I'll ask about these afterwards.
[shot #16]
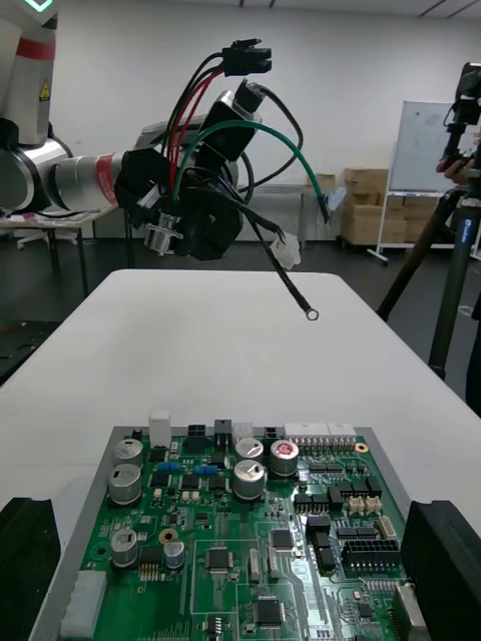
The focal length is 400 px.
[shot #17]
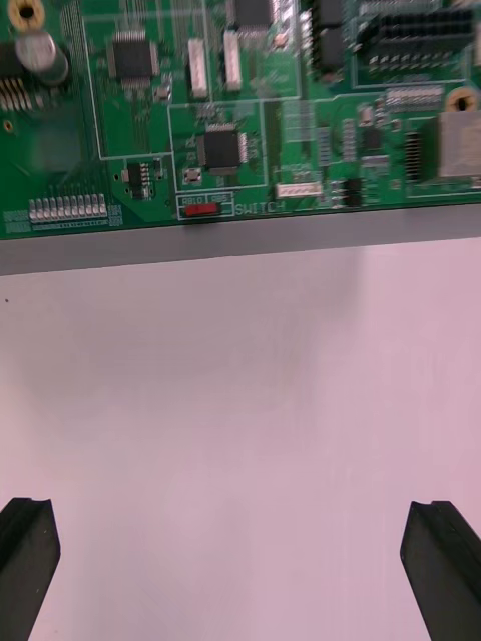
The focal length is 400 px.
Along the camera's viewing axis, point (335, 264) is 0.26 meters out.
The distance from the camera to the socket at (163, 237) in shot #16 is 0.32 meters.
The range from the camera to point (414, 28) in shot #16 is 4.39 meters.
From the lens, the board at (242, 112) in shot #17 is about 0.11 meters away.
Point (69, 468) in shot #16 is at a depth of 0.44 meters.
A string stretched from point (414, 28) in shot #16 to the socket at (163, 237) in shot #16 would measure 5.60 meters.
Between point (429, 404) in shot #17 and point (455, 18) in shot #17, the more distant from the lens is point (429, 404) in shot #17.
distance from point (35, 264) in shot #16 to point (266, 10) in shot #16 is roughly 3.65 meters
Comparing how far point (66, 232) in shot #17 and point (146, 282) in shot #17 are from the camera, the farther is point (146, 282) in shot #17.
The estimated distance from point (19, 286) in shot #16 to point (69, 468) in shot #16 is 3.36 meters.
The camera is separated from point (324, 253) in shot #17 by 0.26 meters.
